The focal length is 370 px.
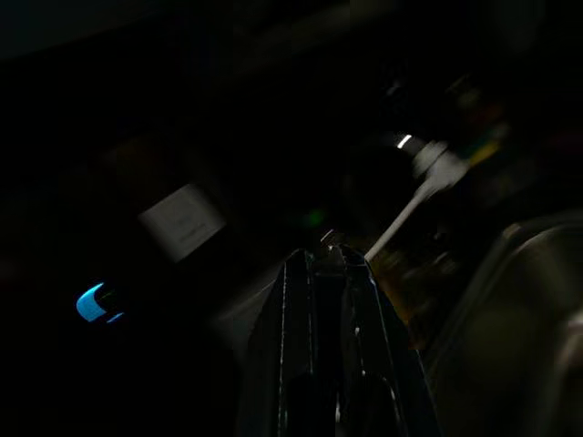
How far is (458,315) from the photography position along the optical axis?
0.604 meters

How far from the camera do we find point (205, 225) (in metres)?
0.559

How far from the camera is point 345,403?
2.77 inches

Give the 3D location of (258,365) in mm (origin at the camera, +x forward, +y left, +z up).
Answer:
(71, 6, -29)

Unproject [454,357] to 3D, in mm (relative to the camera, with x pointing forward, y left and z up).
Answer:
(549, -240, -212)

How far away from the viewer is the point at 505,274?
65.2 centimetres

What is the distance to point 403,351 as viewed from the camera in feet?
0.235

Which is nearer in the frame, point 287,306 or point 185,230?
point 287,306

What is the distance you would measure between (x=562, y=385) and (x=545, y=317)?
0.356 feet

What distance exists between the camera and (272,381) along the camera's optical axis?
67 mm

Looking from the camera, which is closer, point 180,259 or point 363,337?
point 363,337

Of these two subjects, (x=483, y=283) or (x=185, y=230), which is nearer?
(x=185, y=230)

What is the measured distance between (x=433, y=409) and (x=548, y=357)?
0.728 metres

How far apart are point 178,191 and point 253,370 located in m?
0.513

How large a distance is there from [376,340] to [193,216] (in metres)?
0.510

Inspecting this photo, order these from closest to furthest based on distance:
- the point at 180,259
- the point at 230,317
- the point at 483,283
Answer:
1. the point at 230,317
2. the point at 180,259
3. the point at 483,283

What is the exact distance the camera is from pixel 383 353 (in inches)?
2.75

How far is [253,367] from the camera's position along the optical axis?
7.1 centimetres

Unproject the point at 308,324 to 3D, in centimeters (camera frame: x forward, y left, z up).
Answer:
(7.6, -0.3, -2.2)

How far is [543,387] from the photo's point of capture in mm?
598

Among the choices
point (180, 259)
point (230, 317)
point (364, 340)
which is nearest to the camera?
point (364, 340)

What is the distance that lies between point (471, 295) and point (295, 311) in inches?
25.30
